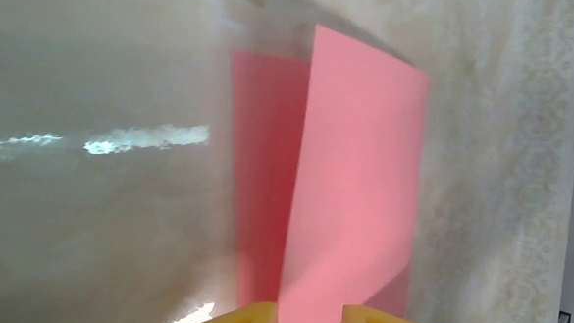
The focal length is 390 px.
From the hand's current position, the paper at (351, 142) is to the right.
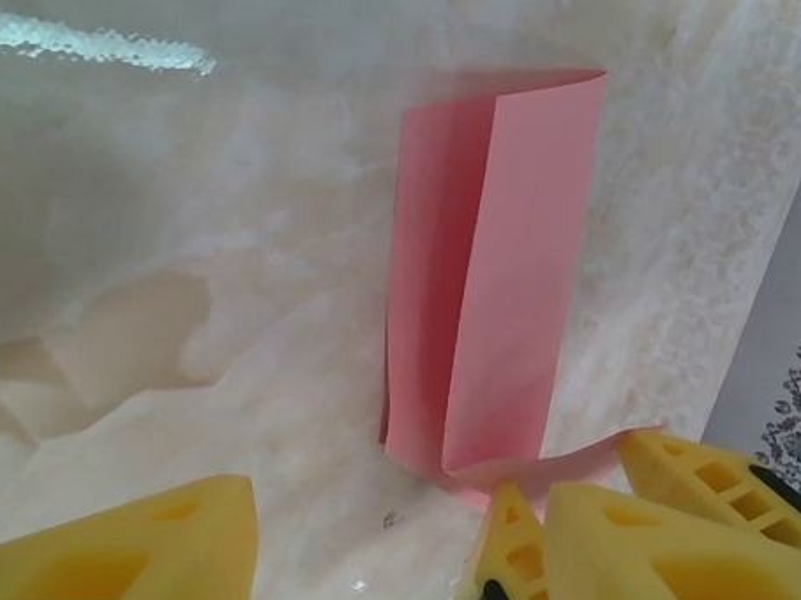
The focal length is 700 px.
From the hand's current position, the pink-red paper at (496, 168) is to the right.
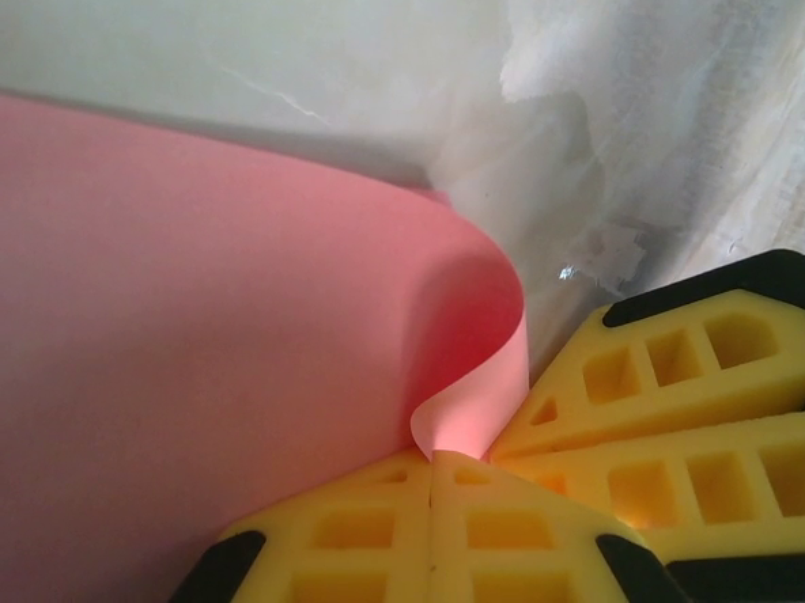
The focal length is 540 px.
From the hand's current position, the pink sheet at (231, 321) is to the left.
